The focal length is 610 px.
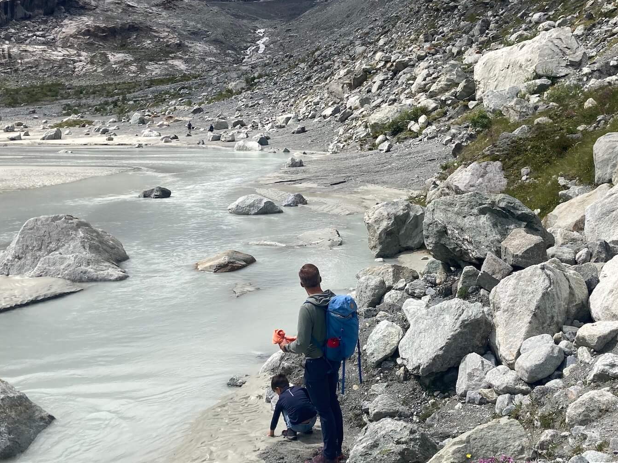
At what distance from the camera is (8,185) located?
31.9m

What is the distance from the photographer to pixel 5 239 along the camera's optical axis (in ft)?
67.0

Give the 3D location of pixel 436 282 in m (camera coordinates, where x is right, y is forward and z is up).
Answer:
(2.45, 11.52, -0.97)

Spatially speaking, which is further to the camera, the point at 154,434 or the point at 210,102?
the point at 210,102

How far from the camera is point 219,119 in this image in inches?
2459

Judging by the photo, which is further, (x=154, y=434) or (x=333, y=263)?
(x=333, y=263)

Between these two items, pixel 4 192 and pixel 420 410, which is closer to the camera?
pixel 420 410

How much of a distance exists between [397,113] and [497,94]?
10343 millimetres

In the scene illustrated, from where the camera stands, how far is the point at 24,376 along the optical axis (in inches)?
410

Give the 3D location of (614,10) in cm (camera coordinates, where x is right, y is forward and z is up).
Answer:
(1522, 2890, 1102)

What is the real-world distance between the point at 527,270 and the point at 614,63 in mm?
15458

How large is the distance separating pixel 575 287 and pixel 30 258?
513 inches

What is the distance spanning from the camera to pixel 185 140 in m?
55.3

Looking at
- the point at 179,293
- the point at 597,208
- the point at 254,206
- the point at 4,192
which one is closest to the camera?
the point at 597,208

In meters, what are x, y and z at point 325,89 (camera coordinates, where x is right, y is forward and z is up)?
(1.52, 53.05, 12.48)

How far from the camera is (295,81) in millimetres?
67981

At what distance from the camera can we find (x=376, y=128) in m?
35.2

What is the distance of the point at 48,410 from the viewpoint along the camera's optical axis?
29.9ft

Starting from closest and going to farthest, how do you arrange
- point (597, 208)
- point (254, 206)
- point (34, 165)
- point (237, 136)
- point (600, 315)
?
1. point (600, 315)
2. point (597, 208)
3. point (254, 206)
4. point (34, 165)
5. point (237, 136)

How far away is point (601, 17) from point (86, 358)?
28922 millimetres

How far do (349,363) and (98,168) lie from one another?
3265 cm

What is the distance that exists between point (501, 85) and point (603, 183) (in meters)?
16.2

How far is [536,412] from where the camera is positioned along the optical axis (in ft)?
20.6
